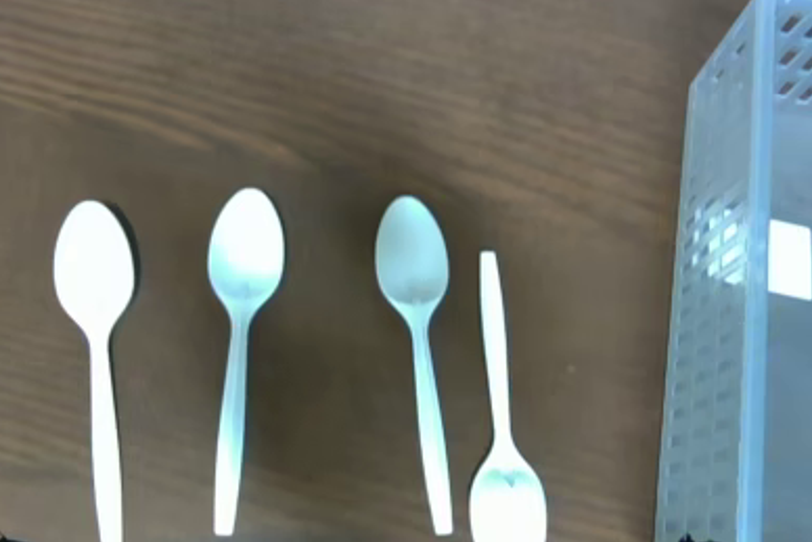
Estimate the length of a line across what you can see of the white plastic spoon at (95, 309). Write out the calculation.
Actual size ≈ 14.5 cm
Edges: (95, 201), (95, 499)
Size in the image = 499 − 201 = 298 px
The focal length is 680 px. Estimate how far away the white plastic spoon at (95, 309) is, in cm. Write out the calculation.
Depth = focal length × actual size ÷ size in the image = 680 × 14.5 ÷ 298 = 33.1 cm
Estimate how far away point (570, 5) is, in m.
0.419
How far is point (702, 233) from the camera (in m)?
0.346
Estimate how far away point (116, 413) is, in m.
0.319
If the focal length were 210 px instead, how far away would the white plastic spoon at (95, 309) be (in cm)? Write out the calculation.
Depth = focal length × actual size ÷ size in the image = 210 × 14.5 ÷ 298 = 10.2 cm
